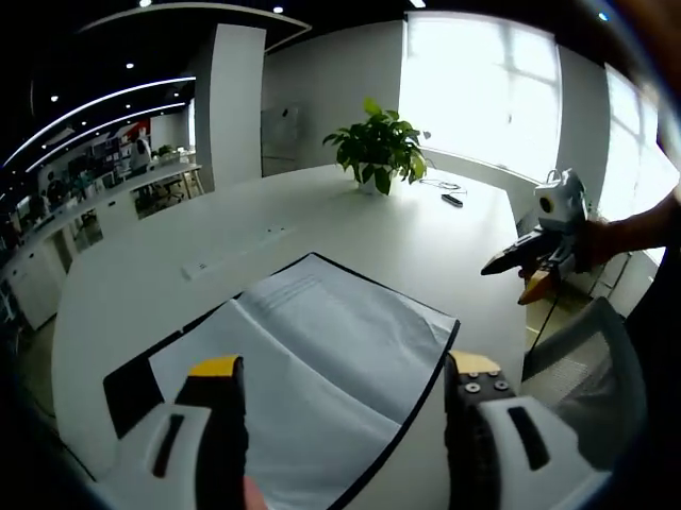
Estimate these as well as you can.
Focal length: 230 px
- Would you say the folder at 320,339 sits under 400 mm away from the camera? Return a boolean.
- true
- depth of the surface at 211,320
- approx. 288 mm
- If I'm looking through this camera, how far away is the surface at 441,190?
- approx. 1036 mm
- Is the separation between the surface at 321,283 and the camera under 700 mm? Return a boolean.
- true
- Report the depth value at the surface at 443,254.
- approx. 498 mm
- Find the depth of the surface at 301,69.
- approx. 2401 mm
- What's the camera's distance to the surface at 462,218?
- approx. 721 mm
